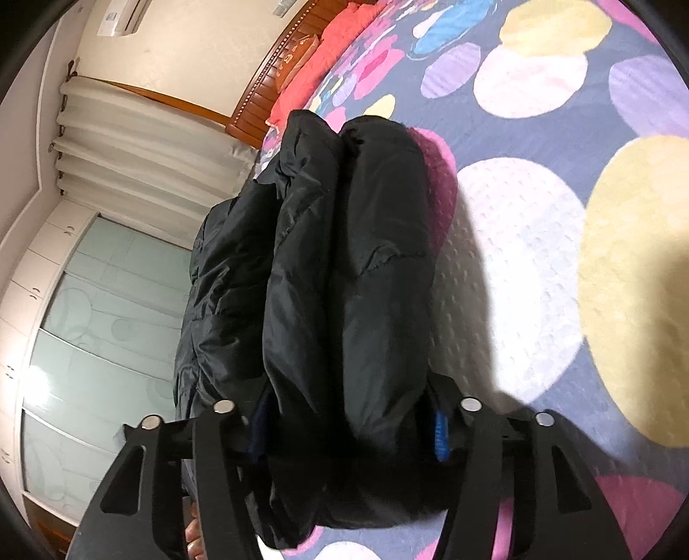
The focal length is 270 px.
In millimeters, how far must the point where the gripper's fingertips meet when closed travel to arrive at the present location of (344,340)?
40

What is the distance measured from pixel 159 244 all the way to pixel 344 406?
285.8cm

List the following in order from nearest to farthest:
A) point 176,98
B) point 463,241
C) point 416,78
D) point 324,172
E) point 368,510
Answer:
point 368,510
point 463,241
point 324,172
point 416,78
point 176,98

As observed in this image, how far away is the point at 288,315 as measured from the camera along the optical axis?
3.87 inches

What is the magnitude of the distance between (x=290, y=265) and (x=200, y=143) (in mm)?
2037

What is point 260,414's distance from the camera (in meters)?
0.075

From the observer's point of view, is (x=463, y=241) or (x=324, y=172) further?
(x=324, y=172)

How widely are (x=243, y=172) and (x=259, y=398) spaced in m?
2.089

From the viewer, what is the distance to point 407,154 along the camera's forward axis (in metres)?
0.126

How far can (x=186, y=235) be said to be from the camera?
2.196 m

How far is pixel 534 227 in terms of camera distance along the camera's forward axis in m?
0.075

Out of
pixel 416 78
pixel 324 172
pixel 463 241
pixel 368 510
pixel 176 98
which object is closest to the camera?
pixel 368 510

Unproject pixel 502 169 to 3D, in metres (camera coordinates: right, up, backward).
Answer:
(0.066, 0.052, -0.091)

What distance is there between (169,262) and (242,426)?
272.2cm

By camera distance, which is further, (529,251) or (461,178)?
(461,178)

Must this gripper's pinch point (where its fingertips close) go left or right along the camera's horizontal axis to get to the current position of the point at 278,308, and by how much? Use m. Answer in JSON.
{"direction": "left", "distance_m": 0.029}

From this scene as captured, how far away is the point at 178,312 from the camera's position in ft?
6.613

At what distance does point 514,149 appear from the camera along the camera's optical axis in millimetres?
87

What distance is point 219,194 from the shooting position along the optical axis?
6.137 ft

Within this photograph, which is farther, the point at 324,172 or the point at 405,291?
the point at 324,172

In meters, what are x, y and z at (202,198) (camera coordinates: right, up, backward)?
(-1.202, 0.739, -1.833)

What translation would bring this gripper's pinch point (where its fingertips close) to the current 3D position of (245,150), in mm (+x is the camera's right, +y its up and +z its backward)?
(-750, 1039, -1483)

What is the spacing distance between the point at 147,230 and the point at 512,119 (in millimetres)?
2918

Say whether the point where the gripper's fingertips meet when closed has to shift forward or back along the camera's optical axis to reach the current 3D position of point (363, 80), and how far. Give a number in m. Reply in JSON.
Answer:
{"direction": "forward", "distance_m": 0.196}

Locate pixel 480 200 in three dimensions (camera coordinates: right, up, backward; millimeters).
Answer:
(57, 38, -100)

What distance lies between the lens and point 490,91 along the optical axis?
103mm

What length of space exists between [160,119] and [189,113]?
22.9 cm
